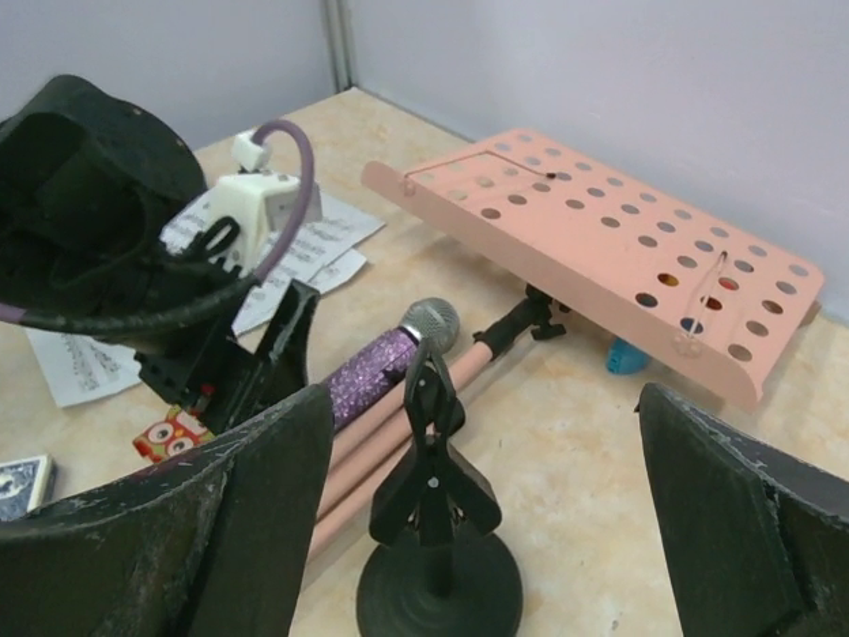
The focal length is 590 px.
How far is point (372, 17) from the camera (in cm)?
85.6
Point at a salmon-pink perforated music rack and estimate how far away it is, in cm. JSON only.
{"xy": [687, 286], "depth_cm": 52.9}
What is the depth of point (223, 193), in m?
0.347
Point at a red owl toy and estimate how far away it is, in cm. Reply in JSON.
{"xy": [178, 432], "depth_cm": 45.1}
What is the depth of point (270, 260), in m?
0.345
